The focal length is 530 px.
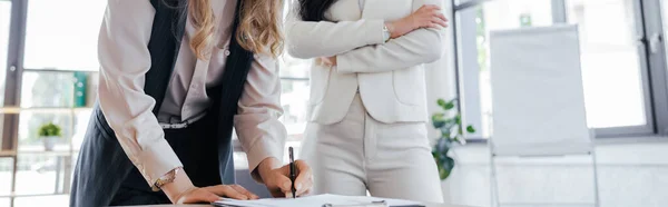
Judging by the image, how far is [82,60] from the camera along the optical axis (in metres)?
3.97

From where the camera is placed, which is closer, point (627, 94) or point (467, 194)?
point (627, 94)

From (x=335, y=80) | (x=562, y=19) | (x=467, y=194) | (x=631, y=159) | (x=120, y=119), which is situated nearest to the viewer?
(x=120, y=119)

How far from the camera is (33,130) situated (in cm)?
371

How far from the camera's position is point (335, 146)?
4.59 feet

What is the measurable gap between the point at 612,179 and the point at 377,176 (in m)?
1.99

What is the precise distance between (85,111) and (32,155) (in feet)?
1.47

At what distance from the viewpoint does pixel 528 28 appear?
2904 mm

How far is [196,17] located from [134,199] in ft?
1.24

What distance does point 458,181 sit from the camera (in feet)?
12.8

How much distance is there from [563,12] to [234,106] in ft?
9.01

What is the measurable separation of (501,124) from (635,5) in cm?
93

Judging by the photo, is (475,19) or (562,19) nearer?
(562,19)

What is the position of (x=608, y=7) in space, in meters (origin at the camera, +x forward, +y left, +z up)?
(2.99, -1.55, 0.54)

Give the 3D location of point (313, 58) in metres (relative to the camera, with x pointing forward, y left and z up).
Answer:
(1.59, 0.06, 0.14)

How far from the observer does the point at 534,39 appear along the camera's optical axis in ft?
9.47

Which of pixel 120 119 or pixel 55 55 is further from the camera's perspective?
pixel 55 55

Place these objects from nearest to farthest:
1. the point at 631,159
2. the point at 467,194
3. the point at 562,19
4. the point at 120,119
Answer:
the point at 120,119
the point at 631,159
the point at 562,19
the point at 467,194

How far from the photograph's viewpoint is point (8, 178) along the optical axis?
11.8ft

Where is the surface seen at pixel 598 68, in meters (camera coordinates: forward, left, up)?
(3.03, -1.51, 0.20)

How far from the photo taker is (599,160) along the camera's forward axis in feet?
9.41

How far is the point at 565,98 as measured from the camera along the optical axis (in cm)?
271

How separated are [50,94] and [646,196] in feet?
12.6
